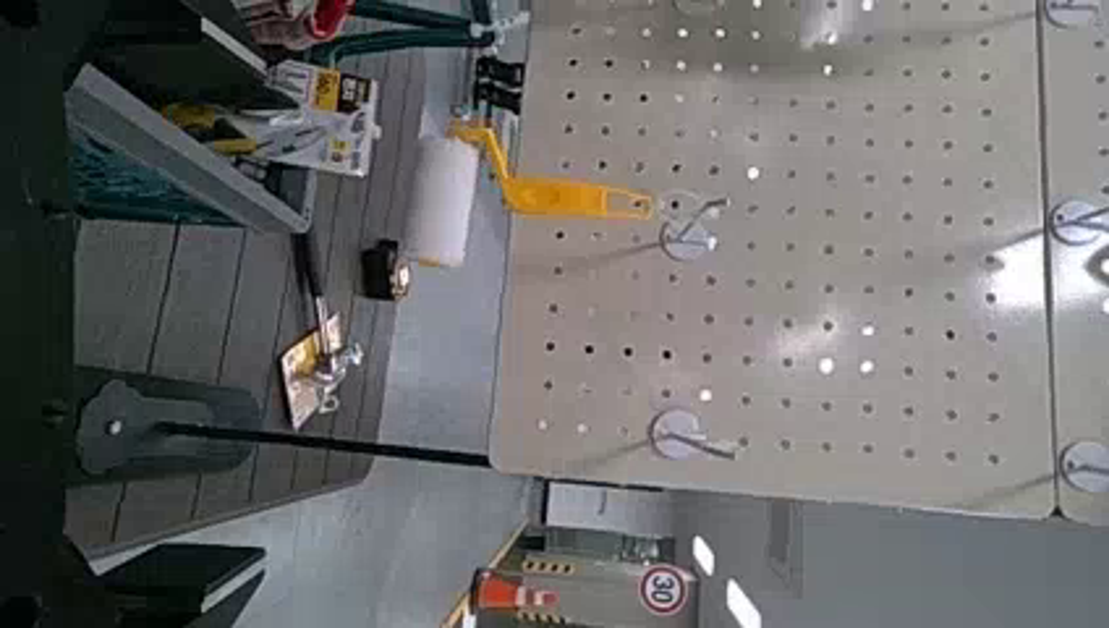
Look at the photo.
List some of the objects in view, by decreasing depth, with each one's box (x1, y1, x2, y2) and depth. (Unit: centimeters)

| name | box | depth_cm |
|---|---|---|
| metal tool | [293, 233, 364, 413] | 72.1 |
| beige pegboard | [492, 0, 1054, 518] | 41.2 |
| yellow paint roller | [405, 120, 654, 267] | 35.1 |

